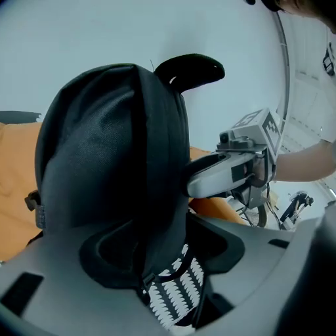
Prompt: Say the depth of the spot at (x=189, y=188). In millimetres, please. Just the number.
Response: 104

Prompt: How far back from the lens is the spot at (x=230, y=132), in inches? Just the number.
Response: 6.2

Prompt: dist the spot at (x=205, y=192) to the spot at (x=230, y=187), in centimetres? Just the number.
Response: 3.1

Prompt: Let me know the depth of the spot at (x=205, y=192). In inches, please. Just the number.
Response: 4.0

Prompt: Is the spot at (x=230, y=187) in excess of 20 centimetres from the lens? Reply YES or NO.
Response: NO

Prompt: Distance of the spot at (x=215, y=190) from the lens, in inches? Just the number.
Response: 4.0

